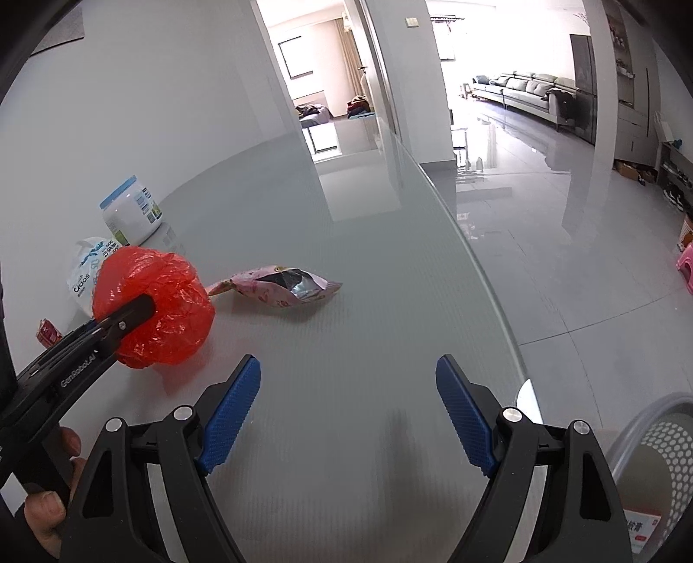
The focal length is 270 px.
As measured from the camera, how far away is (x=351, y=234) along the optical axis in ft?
0.920

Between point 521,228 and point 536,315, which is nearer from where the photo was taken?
point 536,315

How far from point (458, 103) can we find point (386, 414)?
19.703 ft

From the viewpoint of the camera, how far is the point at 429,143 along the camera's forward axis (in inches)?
73.62

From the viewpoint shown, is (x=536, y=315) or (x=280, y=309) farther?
(x=536, y=315)

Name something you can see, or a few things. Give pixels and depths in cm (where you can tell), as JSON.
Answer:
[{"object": "perforated grey basket", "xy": [663, 433]}, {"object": "red bag", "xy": [165, 303], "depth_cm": 14.2}, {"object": "wrapper", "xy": [282, 290], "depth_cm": 20.0}]

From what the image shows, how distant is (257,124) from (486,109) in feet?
14.338

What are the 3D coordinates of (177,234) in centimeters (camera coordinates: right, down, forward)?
(-34.6, -12.5, 45.3)

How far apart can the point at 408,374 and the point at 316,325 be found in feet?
0.268

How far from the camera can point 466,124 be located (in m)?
2.955

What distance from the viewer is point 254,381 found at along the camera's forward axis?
0.355ft

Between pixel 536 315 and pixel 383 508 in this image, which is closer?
pixel 383 508

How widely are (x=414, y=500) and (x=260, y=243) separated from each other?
31.1 centimetres

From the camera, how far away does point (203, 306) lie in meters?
0.164

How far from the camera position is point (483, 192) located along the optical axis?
1640 mm

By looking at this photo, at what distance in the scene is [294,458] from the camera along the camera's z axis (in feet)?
0.454

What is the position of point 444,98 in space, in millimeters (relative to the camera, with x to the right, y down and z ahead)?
(753, -1532, 1547)

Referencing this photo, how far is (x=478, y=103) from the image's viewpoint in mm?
4050
